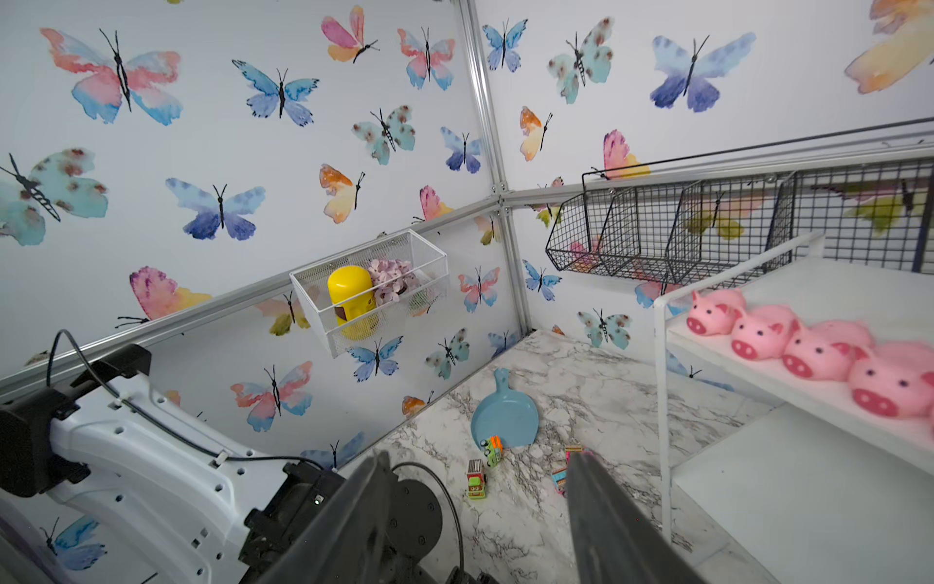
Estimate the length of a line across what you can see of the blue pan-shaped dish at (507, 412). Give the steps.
Real size ≈ 17.8 cm
Opposite edges: (504, 368), (504, 447)
Size in the image = 447 - 368 = 79 px
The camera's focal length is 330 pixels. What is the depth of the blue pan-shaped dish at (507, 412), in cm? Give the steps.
Depth = focal length × real size / size in the image = 330 × 17.8 / 79 = 74.4 cm
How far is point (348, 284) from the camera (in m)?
0.561
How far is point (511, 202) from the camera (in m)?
0.893
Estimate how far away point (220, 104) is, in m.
0.576
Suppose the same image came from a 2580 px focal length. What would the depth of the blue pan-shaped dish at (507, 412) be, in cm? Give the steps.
Depth = focal length × real size / size in the image = 2580 × 17.8 / 79 = 581.3 cm
